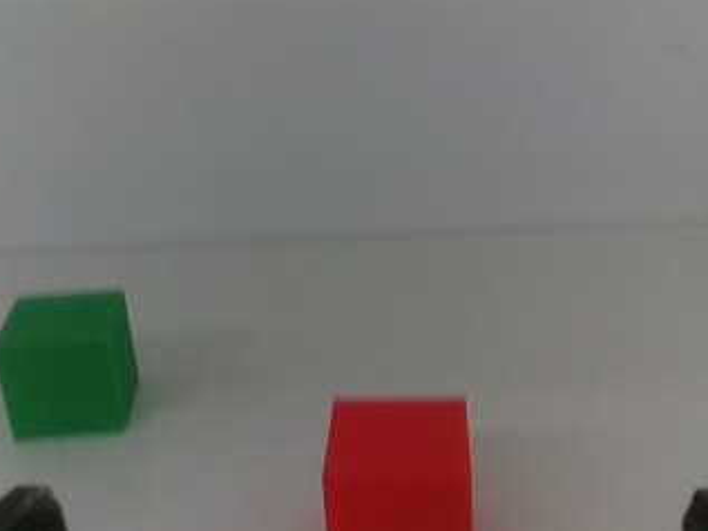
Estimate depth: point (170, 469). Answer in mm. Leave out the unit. 433
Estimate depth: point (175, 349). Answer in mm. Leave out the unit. 530
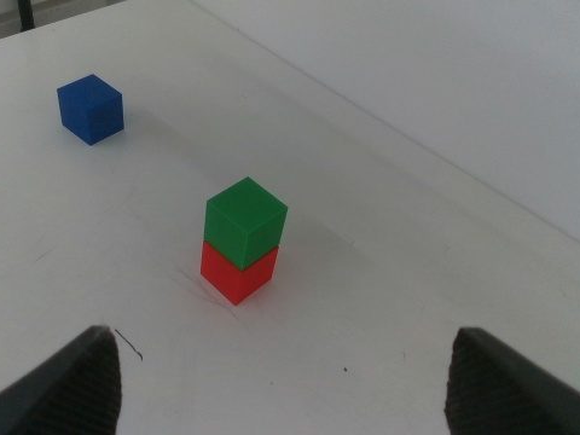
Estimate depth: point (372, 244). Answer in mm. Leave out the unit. 595
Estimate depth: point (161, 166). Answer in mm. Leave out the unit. 615
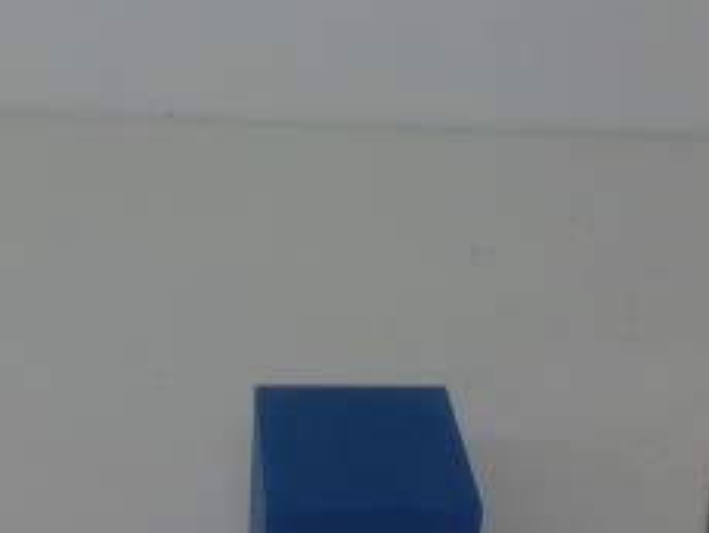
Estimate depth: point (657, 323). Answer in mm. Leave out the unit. 509
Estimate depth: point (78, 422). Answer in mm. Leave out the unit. 440
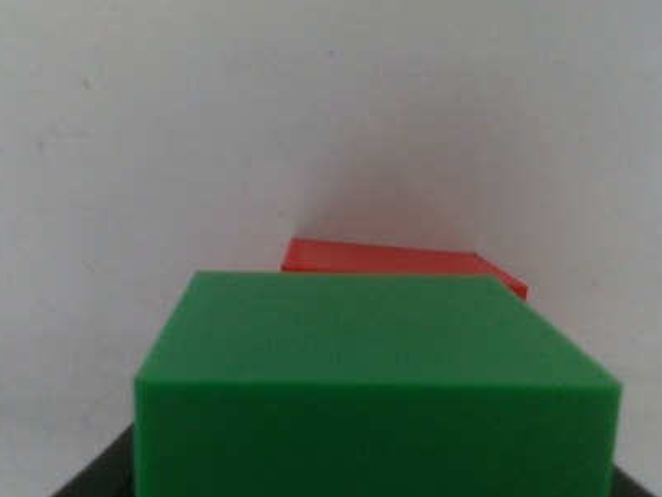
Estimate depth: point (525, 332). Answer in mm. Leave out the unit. 97
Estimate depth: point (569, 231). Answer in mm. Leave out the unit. 193
